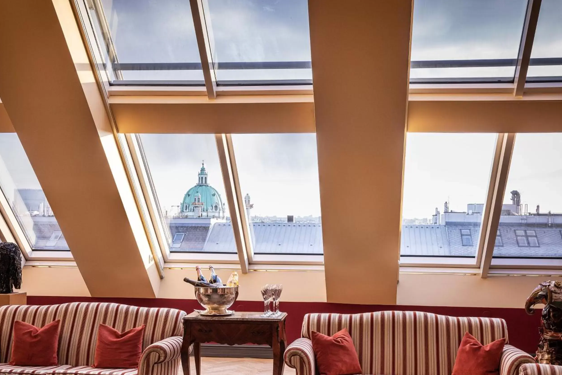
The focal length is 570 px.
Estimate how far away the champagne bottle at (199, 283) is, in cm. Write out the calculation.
Opposite edges: (183, 279), (214, 286)
Real size ≈ 25.1 cm
Size in pixels = √((214 − 183)² + (286 − 279)²) = 32 px
Depth = focal length × real size ÷ size in pixels = 570 × 25.1 ÷ 32 = 447.1 cm
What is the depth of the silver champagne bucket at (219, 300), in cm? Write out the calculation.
Opposite edges: (194, 294), (238, 293)
Real size ≈ 34.7 cm
Size in pixels = √((238 − 194)² + (294 − 293)²) = 44 px
Depth = focal length × real size ÷ size in pixels = 570 × 34.7 ÷ 44 = 449.5 cm
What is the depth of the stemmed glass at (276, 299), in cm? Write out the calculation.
Opposite edges: (278, 284), (274, 315)
Real size ≈ 24.9 cm
Size in pixels = √((278 − 274)² + (315 − 284)²) = 31 px
Depth = focal length × real size ÷ size in pixels = 570 × 24.9 ÷ 31 = 457.8 cm
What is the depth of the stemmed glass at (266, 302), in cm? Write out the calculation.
Opposite edges: (265, 284), (269, 314)
Real size ≈ 24.3 cm
Size in pixels = √((269 − 265)² + (314 − 284)²) = 30 px
Depth = focal length × real size ÷ size in pixels = 570 × 24.3 ÷ 30 = 461.7 cm
